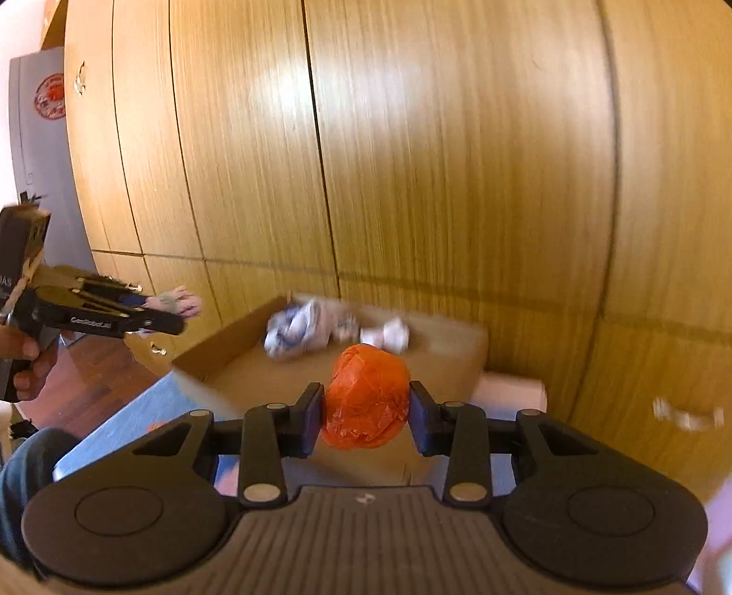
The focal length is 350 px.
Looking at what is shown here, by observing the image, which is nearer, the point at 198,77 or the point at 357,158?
the point at 357,158

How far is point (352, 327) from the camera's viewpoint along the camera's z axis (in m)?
0.467

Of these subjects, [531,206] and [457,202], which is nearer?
[531,206]

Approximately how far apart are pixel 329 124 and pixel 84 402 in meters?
1.589

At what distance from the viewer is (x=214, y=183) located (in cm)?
54.7

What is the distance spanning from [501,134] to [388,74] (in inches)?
5.45

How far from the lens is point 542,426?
0.076 meters

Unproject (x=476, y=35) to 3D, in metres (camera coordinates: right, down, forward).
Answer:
(0.107, -0.258, 0.261)

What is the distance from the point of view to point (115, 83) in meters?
0.609

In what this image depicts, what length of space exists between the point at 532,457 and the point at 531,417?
22 millimetres

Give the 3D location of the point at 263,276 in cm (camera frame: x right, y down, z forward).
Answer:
(-17.1, -3.6, 57.1)

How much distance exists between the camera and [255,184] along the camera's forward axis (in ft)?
1.626

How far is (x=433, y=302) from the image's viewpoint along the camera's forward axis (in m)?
0.421

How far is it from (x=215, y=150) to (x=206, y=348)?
329 mm

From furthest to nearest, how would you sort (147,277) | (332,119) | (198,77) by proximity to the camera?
1. (147,277)
2. (198,77)
3. (332,119)

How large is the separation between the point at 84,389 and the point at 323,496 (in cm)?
182.7

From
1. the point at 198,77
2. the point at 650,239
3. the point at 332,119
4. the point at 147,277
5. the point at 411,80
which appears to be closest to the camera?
the point at 650,239

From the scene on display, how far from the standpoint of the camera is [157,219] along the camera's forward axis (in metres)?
0.706

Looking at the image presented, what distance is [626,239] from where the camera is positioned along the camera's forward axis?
0.269 metres

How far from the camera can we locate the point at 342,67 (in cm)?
34.7

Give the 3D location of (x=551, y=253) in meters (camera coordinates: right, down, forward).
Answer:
(0.188, -0.046, 0.320)

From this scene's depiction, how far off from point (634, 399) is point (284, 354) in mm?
442

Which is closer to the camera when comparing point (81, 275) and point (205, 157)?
point (81, 275)
